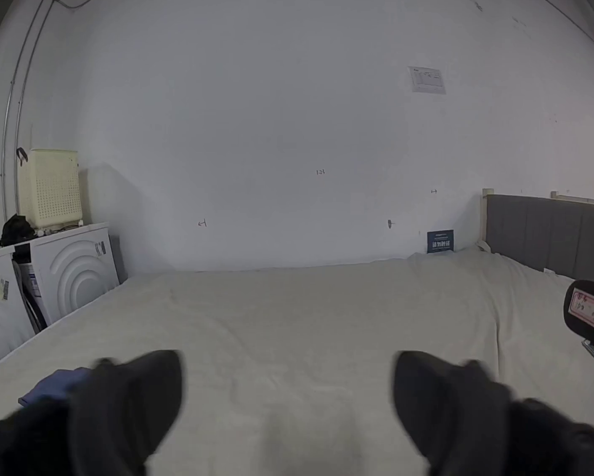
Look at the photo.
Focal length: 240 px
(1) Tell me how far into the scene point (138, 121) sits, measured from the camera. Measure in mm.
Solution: 1138
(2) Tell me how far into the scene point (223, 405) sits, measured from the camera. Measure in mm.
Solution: 351
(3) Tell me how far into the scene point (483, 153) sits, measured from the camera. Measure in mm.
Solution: 1077
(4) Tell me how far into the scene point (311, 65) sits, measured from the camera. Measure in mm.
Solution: 1060
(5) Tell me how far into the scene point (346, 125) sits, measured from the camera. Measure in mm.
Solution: 1114
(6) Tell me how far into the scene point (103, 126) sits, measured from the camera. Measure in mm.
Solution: 1145
